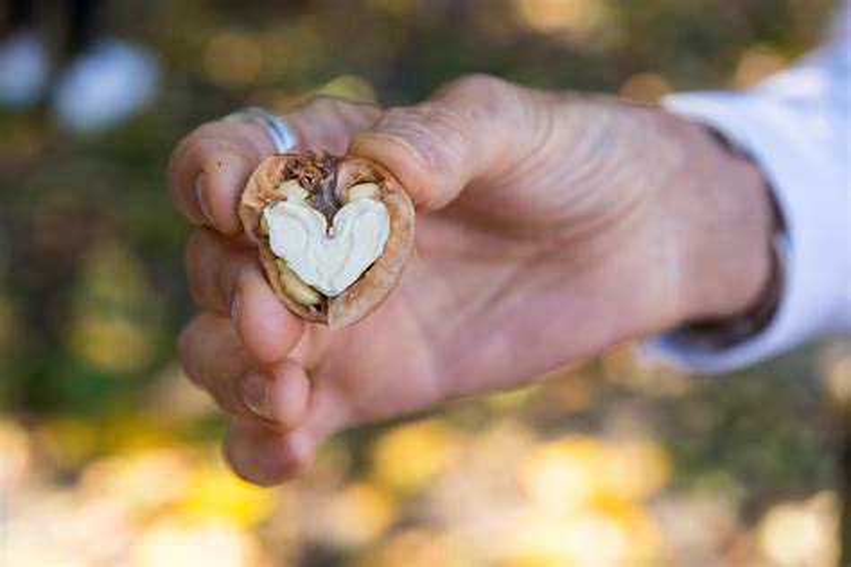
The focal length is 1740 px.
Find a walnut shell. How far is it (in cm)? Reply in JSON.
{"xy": [329, 201], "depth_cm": 35.4}
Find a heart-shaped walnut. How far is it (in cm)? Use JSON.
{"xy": [329, 232], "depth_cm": 35.2}
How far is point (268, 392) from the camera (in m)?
0.364
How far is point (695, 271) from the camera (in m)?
0.470
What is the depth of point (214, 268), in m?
0.368
